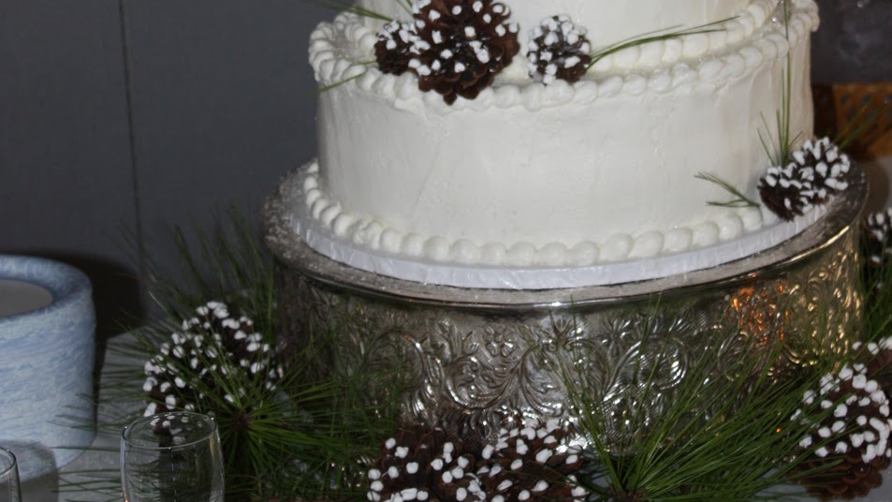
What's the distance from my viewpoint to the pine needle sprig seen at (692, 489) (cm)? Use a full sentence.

In camera coordinates, the pine needle sprig seen at (692, 489) has a depth of 155.5 cm.

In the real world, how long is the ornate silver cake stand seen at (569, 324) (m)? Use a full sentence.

The longest visible dimension of the ornate silver cake stand seen at (569, 324) is 0.364 m.

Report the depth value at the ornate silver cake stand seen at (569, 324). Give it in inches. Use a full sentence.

In camera coordinates, the ornate silver cake stand seen at (569, 324) has a depth of 60.8 in.

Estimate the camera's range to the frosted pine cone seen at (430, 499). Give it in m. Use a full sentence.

In this image, the depth of the frosted pine cone seen at (430, 499) is roughly 1.509 m.

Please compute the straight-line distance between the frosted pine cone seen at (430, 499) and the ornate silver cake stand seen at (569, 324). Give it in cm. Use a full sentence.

The actual distance between the frosted pine cone seen at (430, 499) and the ornate silver cake stand seen at (569, 324) is close to 13.8 cm.

